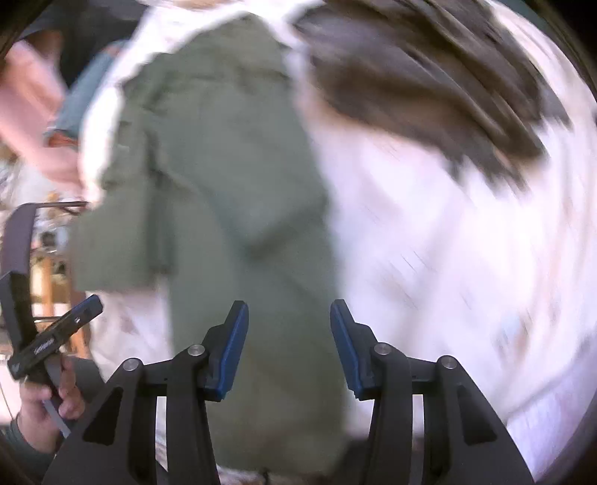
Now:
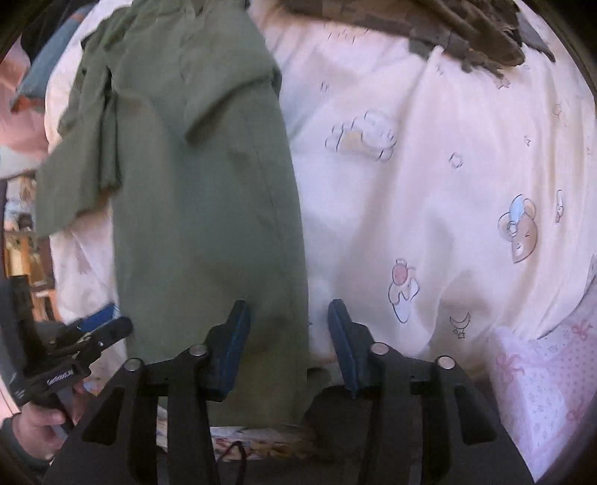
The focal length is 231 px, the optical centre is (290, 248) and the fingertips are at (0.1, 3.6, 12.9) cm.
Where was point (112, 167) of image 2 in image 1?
[164, 249]
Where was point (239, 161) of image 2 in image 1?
[297, 290]
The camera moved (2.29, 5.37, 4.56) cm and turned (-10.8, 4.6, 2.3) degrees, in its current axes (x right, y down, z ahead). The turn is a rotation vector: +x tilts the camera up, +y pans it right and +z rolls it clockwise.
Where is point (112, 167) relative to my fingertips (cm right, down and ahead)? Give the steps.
Match in image 1: (164, 249)
Lens distortion: too large to triangulate
Estimated depth ≈ 20.1 cm
Right of the camera ≈ -21.3 cm
Down from the camera ≈ -9.7 cm
From the fingertips = (right, down, depth) − fingertips = (-21.3, -9.7, 20.1) − (0.1, 3.6, 12.9) = (-21.4, -13.3, 7.2) cm
Would closing now pinch that exact spot? no
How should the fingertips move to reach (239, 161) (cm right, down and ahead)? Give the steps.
Match in image 1: (297, 290)
Lens distortion: too large to triangulate
Estimated depth ≈ 15.7 cm
Right of the camera ≈ -3.7 cm
Down from the camera ≈ -6.4 cm
From the fingertips = (right, down, depth) − fingertips = (-3.7, -6.4, 15.7) − (0.1, 3.6, 12.9) = (-3.8, -10.0, 2.8) cm
Would closing now pinch that exact spot? no
